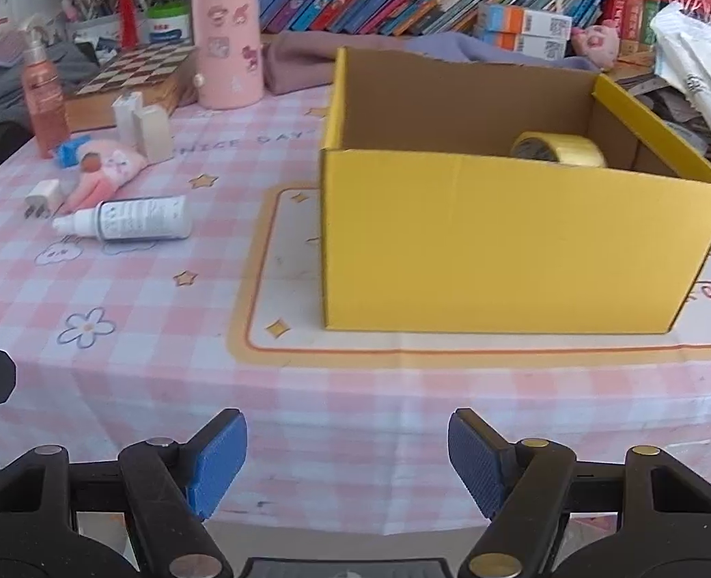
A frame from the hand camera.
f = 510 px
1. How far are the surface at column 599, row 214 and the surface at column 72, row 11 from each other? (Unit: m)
0.99 m
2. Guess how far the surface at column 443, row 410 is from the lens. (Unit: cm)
28 cm
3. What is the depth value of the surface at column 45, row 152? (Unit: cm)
50 cm
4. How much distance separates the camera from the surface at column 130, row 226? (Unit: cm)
35 cm
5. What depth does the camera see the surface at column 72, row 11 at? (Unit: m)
0.77 m
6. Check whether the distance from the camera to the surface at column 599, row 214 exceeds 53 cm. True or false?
false
